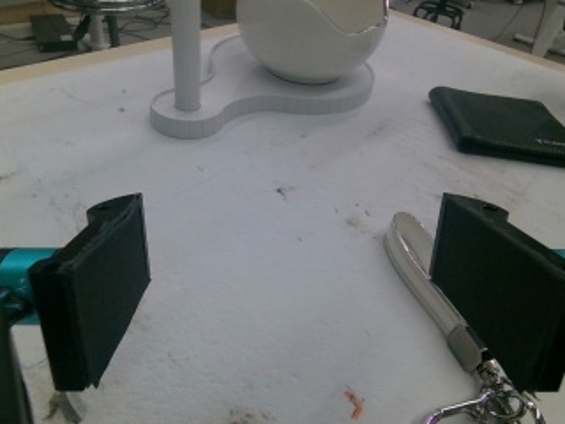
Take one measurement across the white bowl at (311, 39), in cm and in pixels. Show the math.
Physical size ~ 11.5 cm
Edge pixels: (244, 41), (378, 41)
Apparent size = 378 - 244 = 134 px
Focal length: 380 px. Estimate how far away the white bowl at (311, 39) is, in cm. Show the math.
Depth = focal length * physical size / apparent size = 380 * 11.5 / 134 = 32.6 cm
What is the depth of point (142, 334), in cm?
17.3
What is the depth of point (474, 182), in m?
0.290
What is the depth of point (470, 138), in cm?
31.4
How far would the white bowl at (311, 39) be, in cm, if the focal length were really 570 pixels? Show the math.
Depth = focal length * physical size / apparent size = 570 * 11.5 / 134 = 48.9 cm
